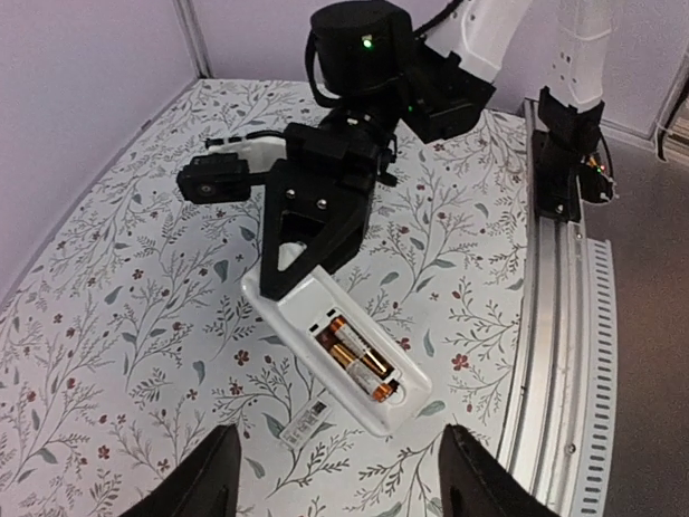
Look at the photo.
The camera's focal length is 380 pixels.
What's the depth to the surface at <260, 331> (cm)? 40 cm
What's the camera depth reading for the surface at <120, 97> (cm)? 61 cm
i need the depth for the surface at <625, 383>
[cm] 33 cm
